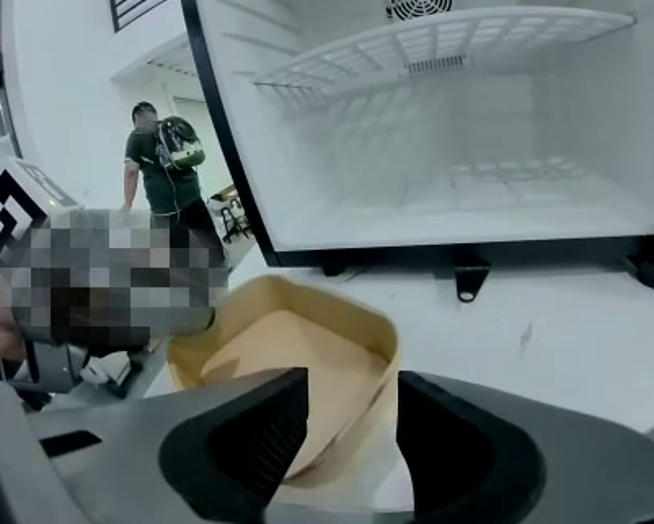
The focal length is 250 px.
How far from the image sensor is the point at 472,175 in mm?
287

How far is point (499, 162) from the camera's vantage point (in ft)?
0.961

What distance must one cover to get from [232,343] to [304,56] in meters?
0.263

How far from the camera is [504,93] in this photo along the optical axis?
0.245 metres

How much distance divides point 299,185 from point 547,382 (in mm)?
301

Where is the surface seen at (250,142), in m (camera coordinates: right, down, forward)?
(-0.076, -0.115, 0.223)

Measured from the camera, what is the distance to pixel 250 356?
180 mm

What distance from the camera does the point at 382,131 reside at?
33.9 cm

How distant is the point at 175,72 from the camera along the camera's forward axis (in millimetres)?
2799

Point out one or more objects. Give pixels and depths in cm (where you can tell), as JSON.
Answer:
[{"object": "wire shelf", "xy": [460, 39]}, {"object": "mini fridge", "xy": [477, 88], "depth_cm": 25.8}, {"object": "white counter", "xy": [591, 317]}]

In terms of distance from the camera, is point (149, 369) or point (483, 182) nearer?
point (483, 182)

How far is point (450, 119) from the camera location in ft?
0.967

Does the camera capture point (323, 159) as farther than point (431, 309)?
Yes

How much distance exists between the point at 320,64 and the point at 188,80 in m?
4.532

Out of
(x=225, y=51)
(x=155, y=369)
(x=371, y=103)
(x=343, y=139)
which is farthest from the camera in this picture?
(x=155, y=369)

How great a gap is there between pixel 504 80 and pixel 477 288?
29.6 centimetres

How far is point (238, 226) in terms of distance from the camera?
141.46 inches

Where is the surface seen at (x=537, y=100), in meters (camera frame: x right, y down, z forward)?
(0.280, -0.218, 0.228)
